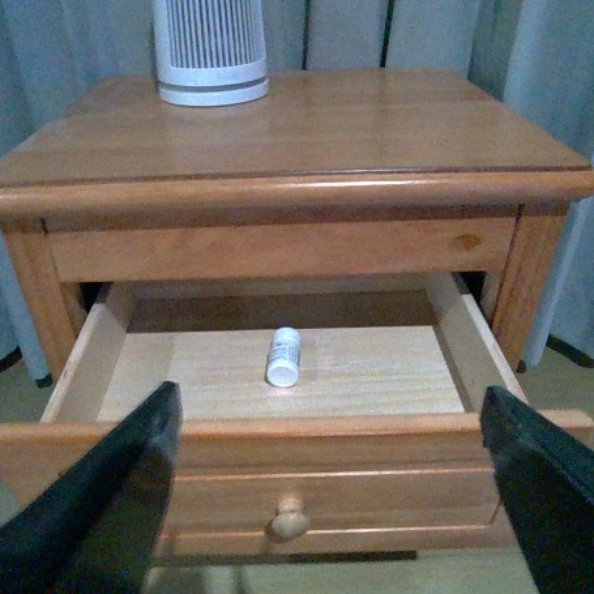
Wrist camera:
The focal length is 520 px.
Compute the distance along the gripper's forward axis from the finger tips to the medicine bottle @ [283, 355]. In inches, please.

Roughly 12.4 in

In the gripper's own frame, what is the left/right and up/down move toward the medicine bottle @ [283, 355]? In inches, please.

Left: 0.1 in, down: 8.7 in

